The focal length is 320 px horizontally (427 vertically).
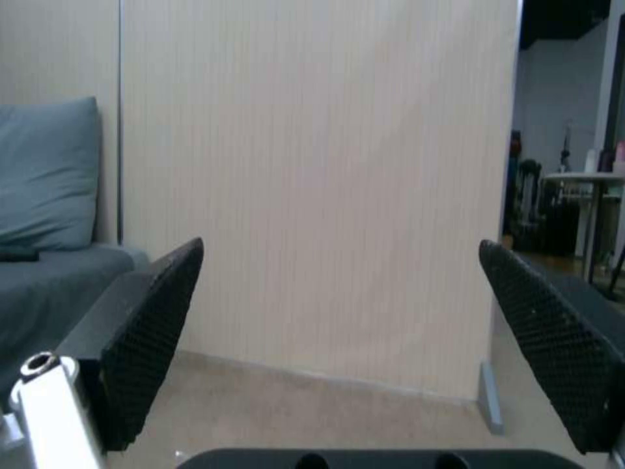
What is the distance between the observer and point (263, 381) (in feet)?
3.477

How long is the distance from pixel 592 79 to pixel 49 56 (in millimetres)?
5864

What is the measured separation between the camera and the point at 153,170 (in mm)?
1137

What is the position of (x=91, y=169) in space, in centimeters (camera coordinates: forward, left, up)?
(111.3, 78.5, 17.9)

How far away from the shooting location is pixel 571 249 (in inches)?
171.12

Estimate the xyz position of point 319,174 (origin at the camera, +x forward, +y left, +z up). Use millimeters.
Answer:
(1036, -24, 150)

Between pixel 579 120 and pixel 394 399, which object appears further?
pixel 579 120

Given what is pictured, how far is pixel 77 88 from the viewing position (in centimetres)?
115.2

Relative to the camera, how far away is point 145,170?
44.98 inches

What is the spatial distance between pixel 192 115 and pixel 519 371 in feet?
4.772

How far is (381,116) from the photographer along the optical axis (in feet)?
3.221

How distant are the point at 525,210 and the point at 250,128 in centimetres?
542.3

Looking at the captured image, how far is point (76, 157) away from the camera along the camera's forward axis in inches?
42.43

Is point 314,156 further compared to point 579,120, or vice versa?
point 579,120

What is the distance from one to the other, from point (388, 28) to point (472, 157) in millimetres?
387

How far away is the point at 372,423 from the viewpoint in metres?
0.904

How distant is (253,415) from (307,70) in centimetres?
80.1

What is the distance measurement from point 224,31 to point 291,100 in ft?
0.928

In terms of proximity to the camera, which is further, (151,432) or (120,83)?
(120,83)

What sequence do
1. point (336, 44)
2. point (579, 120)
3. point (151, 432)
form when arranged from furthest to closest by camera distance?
point (579, 120), point (336, 44), point (151, 432)

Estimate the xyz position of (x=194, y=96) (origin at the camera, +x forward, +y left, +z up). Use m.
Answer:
(1.079, 0.404, 0.360)

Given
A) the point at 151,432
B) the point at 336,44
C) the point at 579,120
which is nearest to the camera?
the point at 151,432

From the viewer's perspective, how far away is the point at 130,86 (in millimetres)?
1116
